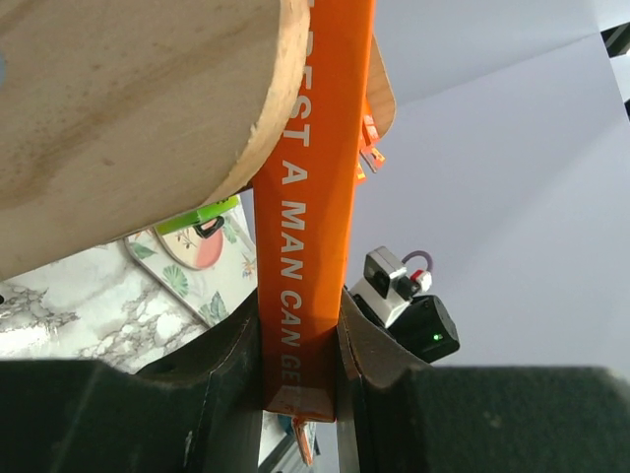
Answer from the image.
the wooden shelf near (128, 118) vs the orange razor pack near (315, 197) nearer:
The wooden shelf
the surface at (90, 347) vs the surface at (196, 230) nearer:
The surface at (196, 230)
the surface at (55, 333) vs the surface at (546, 435) nearer:
The surface at (546, 435)
the surface at (238, 168) vs the surface at (280, 423) nearer:
The surface at (238, 168)
camera-to-surface at (132, 265) distance:
64.2 cm
